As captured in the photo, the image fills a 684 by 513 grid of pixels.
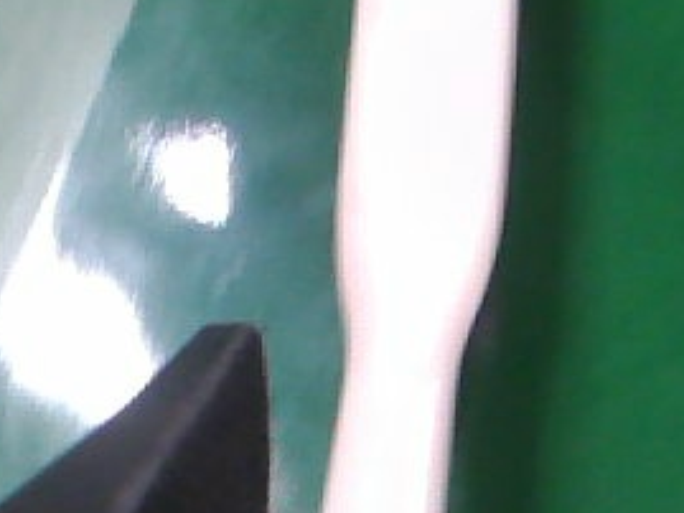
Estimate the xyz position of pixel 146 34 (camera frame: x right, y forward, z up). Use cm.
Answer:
(-5.6, 36.9, 6.4)

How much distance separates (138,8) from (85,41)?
0.69 inches

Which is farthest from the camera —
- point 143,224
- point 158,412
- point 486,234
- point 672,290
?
point 143,224

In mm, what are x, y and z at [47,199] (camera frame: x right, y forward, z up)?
(-79, 358, 16)

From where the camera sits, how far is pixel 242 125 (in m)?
0.36

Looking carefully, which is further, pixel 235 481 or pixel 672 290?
pixel 672 290

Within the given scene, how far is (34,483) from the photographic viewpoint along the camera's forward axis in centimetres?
9.4

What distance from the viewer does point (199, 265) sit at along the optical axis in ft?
1.14

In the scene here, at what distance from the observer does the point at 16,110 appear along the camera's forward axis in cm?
36.7

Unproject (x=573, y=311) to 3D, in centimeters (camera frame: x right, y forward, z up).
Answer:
(6.1, 33.0, -1.5)

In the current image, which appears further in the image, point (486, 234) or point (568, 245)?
point (568, 245)

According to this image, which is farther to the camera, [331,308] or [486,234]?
[331,308]

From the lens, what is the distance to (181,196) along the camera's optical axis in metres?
0.35

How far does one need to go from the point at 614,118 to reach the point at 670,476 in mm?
98

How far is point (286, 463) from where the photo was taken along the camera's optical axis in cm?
32.8

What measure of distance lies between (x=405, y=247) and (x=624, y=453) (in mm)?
86

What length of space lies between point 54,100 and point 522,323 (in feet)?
0.48

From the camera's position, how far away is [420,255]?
278 mm

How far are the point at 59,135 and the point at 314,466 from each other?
0.12 metres

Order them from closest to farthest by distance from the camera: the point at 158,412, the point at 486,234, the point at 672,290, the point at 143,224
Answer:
the point at 158,412 → the point at 486,234 → the point at 672,290 → the point at 143,224

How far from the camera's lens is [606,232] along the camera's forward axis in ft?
1.10

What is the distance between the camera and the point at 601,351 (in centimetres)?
32.6

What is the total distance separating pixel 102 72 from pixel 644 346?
0.17 meters
